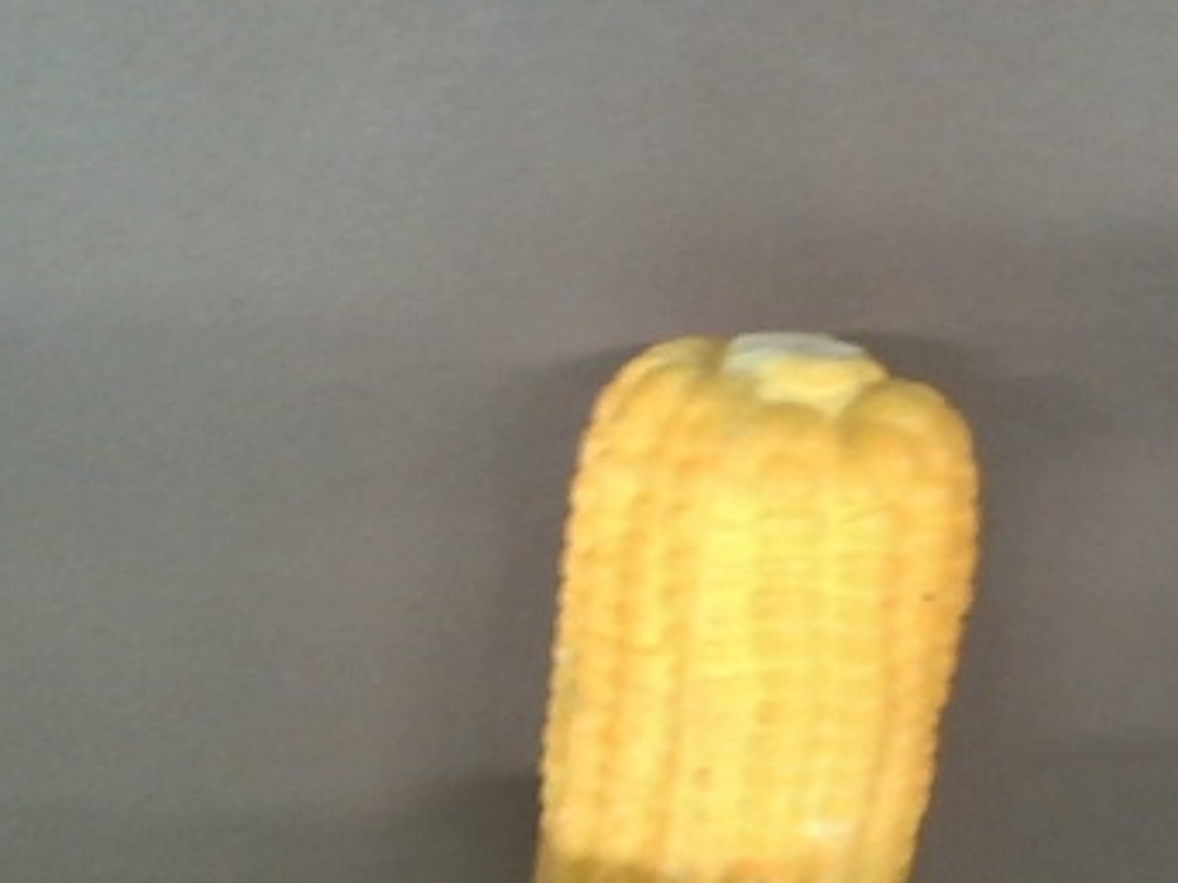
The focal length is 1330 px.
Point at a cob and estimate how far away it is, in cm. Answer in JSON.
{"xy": [753, 702], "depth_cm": 15.0}
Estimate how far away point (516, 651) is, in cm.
19.8
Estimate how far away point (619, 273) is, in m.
0.185
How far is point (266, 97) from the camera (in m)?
0.178
